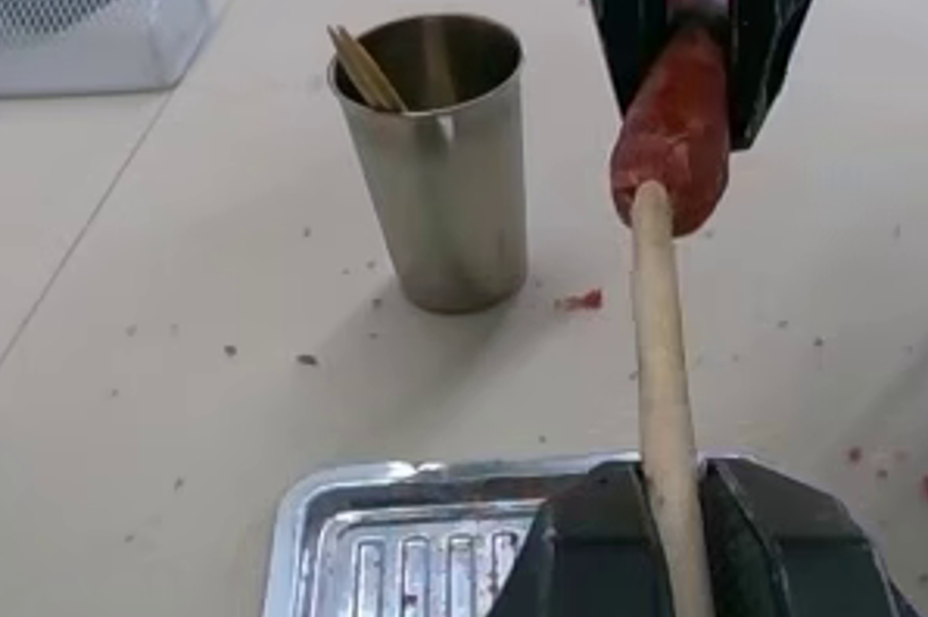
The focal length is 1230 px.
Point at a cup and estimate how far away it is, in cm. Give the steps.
Location: (437, 154)
Edges: (423, 17), (433, 313)
Size in the image = sqrt((433 - 423)^2 + (313 - 17)^2) = 296 px
True size ≈ 9.4 cm
Depth = focal length * true size / size in the image = 1230 * 9.4 / 296 = 39.1 cm
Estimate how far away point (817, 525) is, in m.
0.079
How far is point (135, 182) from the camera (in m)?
0.487
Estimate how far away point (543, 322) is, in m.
0.402
